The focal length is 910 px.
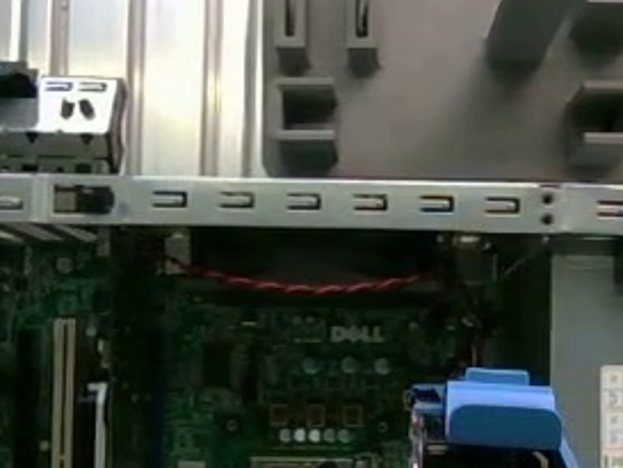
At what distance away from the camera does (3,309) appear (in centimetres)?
46.6

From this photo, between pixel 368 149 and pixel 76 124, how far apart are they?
0.551 feet

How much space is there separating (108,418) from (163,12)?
0.739 ft

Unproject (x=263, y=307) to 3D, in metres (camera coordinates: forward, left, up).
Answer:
(0.457, 0.023, -0.037)

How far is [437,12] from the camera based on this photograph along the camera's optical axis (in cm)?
48.4

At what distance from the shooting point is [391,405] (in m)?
0.443

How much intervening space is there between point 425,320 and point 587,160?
11.7 cm

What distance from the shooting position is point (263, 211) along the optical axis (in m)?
0.304

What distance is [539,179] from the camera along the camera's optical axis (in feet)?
1.548

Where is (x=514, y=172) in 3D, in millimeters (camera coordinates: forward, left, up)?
(469, -106, 32)

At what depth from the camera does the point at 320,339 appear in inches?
17.78

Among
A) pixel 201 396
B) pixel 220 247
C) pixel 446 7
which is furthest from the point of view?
pixel 446 7

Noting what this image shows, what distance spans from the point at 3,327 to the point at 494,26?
0.285m

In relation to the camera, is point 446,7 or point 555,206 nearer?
point 555,206

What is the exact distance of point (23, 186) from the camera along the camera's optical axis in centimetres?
31.2

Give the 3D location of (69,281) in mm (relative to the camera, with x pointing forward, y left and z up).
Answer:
(465, 118, -25)

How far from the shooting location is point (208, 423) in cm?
44.9

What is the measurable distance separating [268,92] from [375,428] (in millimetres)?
181

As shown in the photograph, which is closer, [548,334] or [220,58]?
[548,334]

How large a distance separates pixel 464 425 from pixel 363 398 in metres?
0.325

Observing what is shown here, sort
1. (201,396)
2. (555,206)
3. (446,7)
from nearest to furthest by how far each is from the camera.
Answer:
(555,206) → (201,396) → (446,7)

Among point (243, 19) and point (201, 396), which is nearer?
point (201, 396)

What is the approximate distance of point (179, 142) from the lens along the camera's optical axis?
0.489 meters
